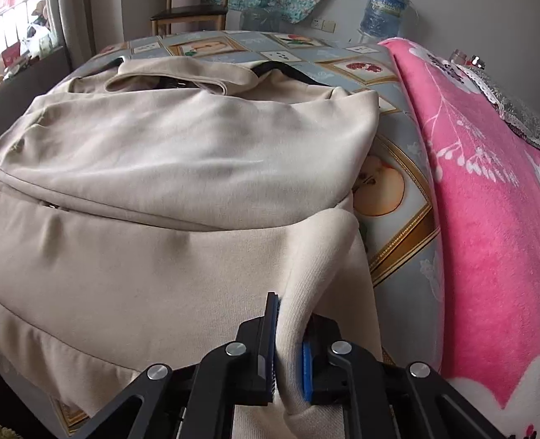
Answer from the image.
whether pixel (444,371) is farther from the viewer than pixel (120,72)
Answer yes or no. no
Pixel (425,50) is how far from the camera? 515 mm
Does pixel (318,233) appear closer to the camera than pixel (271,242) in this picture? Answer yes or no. yes
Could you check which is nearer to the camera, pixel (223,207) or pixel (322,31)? pixel (223,207)
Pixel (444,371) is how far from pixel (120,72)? 477 mm
